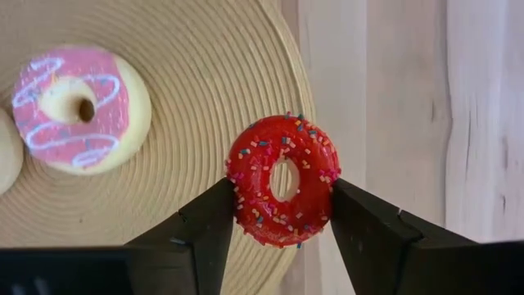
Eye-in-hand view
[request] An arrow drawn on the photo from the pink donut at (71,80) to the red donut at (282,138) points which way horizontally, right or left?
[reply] right
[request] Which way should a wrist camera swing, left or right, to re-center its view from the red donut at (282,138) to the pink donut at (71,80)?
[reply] left
